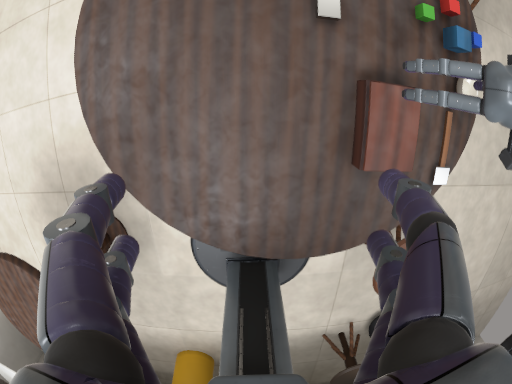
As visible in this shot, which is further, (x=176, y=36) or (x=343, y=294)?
(x=343, y=294)

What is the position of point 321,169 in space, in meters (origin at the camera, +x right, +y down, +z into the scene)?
(0.131, -0.045, 0.496)

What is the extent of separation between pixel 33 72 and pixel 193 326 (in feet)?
6.99

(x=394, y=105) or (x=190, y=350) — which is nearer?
(x=394, y=105)

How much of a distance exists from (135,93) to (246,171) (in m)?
0.27

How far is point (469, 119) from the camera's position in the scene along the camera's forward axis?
0.45 metres

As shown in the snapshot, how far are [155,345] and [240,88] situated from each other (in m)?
2.32

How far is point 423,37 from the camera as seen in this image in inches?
15.25

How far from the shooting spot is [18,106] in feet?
3.52

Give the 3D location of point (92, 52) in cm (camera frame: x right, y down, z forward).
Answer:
(-33.1, -28.2, 38.5)

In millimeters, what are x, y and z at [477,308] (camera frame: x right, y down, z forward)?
(2673, 1406, 2001)

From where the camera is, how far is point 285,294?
163.9 cm

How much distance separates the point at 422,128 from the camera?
0.46 meters

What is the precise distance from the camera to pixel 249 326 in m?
0.82

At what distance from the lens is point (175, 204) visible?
1.691ft

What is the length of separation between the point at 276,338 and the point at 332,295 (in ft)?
3.44

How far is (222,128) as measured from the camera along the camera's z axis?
460 mm

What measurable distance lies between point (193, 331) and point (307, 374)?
134.8 centimetres

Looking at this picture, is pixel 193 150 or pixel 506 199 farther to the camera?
pixel 506 199

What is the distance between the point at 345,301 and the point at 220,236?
155.3 cm

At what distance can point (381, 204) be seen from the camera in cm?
53.0
